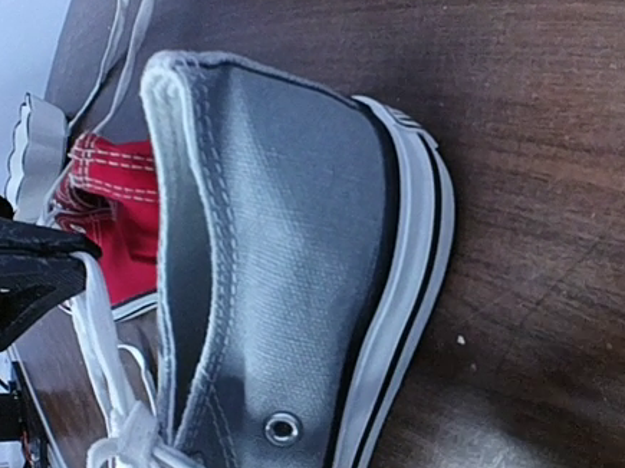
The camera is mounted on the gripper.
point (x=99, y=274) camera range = 15 centimeters
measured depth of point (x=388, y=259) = 11 centimeters
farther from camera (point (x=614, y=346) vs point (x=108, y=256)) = point (x=108, y=256)
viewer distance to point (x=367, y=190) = 11 centimeters
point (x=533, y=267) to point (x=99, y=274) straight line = 13 centimeters
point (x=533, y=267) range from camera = 11 centimeters
